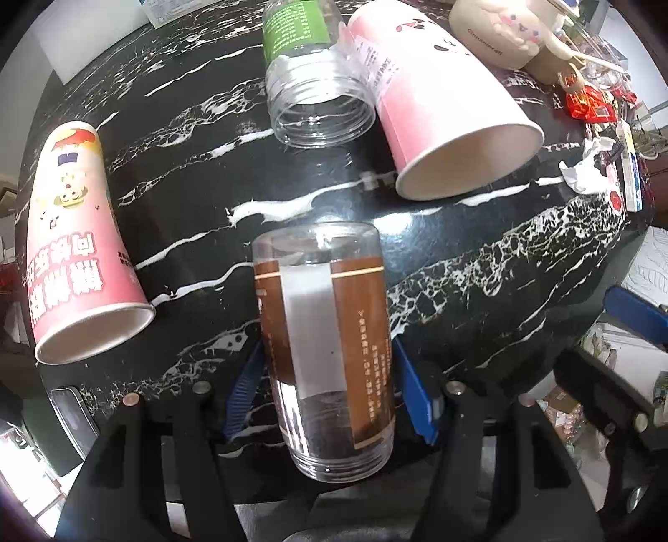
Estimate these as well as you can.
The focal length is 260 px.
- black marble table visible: Y
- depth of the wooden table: not in view
